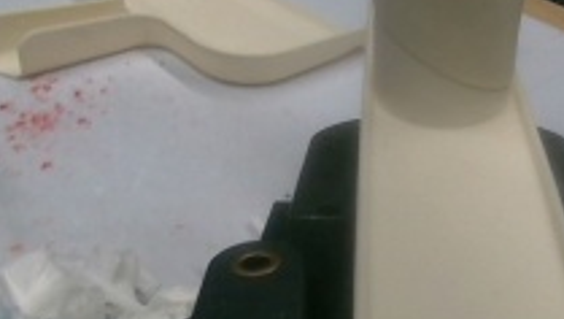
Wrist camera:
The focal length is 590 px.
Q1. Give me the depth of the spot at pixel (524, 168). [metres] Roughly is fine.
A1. approximately 0.08 m

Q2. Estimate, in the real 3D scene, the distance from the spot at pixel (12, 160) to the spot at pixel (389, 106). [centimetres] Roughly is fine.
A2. approximately 20 cm

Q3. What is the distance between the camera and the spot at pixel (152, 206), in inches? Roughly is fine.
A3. approximately 9 in

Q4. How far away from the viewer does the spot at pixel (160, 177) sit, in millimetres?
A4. approximately 250 mm

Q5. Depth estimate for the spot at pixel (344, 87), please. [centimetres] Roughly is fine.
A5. approximately 31 cm

